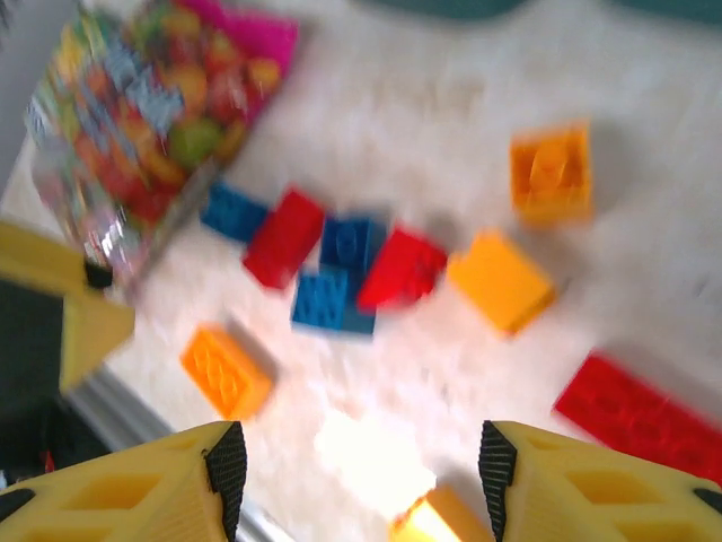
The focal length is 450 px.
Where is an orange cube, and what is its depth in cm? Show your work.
Location: (231, 381)
Edges: (203, 394), (245, 353)
Size in the image = √((245 − 203)² + (394 − 353)²) = 59 px
Actual size ≈ 3.7 cm
Depth = focal length × actual size / size in the image = 450 × 3.7 / 59 = 28.2 cm
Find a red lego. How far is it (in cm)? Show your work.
Location: (289, 234)
Edges: (258, 279), (312, 200)
Size in the image = √((312 − 258)² + (279 − 200)²) = 96 px
Actual size ≈ 6.0 cm
Depth = focal length × actual size / size in the image = 450 × 6.0 / 96 = 28.1 cm
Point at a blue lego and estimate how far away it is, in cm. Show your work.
Location: (231, 213)
Edges: (208, 201), (258, 228)
Size in the image = √((258 − 208)² + (228 − 201)²) = 57 px
Actual size ≈ 3.6 cm
Depth = focal length × actual size / size in the image = 450 × 3.6 / 57 = 28.4 cm
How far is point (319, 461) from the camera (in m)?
0.260
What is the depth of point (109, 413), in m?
0.363
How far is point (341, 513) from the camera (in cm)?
24.8
